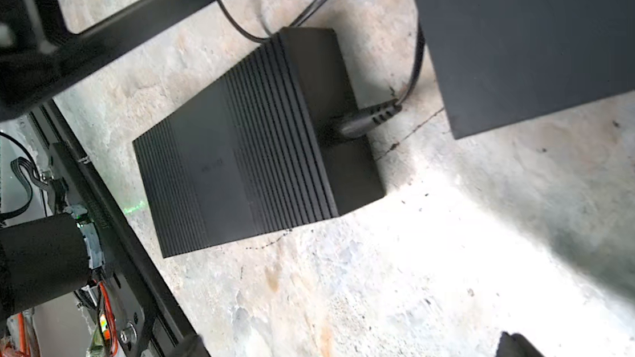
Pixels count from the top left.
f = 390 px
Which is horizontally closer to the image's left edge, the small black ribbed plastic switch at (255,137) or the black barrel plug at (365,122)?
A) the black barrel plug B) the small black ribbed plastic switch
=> B
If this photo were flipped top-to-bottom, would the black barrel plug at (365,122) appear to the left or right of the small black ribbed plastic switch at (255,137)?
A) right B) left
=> A
